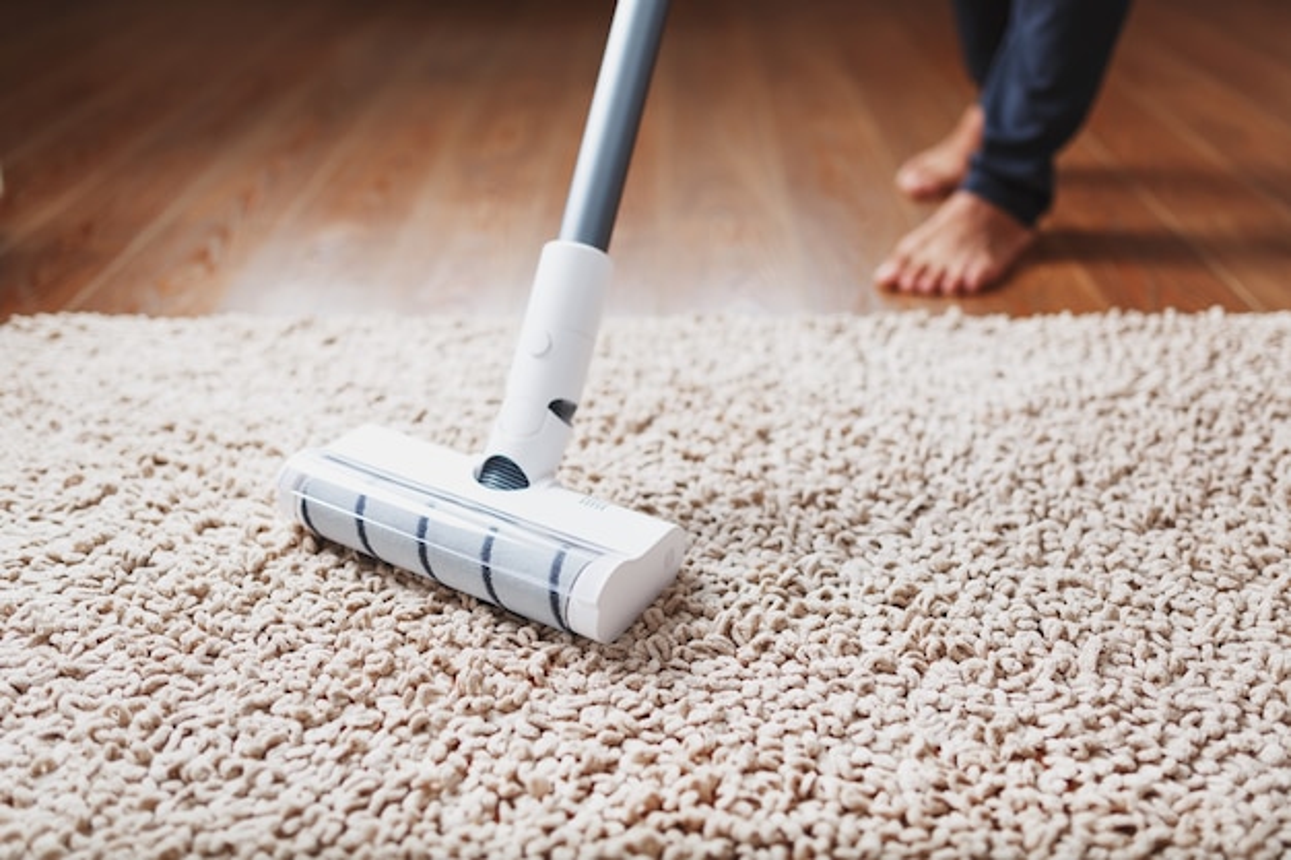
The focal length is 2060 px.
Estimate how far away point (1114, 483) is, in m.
1.363
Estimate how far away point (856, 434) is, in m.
1.421
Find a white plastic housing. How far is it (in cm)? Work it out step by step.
Position in the image: (485, 531)
Edges: (283, 469), (667, 584)
Span in pixels = √((667 − 283)² + (584 − 469)²) = 401 px
Actual span ≈ 23.5 cm
Depth = focal length × actual span ÷ span in pixels = 2060 × 23.5 ÷ 401 = 120.7 cm
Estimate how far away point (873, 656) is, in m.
1.189
